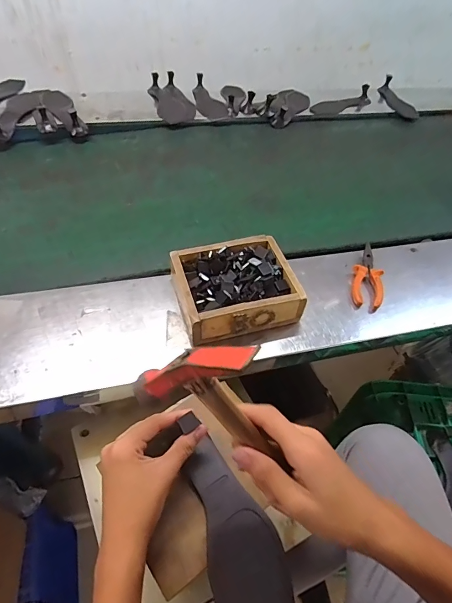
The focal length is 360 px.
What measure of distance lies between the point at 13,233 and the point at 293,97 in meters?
0.938

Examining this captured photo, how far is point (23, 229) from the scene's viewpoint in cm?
73.5

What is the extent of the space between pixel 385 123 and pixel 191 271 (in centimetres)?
95.7

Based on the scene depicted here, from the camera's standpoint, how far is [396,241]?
0.779 meters

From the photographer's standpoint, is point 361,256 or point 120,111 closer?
point 361,256

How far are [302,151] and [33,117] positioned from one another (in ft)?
2.319

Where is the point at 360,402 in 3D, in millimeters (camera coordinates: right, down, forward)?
(293, 219, 789)

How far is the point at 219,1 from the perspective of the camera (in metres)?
1.628

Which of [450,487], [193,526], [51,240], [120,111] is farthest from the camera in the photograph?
[120,111]

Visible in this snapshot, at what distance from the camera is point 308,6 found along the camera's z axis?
5.715 ft

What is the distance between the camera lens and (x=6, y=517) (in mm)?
706

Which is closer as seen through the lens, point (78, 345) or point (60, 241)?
point (78, 345)

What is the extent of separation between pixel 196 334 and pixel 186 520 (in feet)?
0.758

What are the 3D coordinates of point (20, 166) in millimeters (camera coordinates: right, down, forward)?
(-495, -325, 875)

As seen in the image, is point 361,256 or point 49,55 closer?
point 361,256

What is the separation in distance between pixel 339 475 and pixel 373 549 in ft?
0.188

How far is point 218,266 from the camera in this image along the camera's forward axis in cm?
57.7

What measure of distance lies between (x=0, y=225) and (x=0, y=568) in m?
0.648

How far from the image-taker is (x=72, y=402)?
49.9 centimetres

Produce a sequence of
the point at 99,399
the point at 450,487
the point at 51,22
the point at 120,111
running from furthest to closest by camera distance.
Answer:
the point at 51,22 → the point at 120,111 → the point at 450,487 → the point at 99,399

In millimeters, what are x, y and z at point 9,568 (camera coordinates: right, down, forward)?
(-416, 512, 698)

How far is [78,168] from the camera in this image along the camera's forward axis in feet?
2.852

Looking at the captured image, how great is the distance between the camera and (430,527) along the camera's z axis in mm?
506
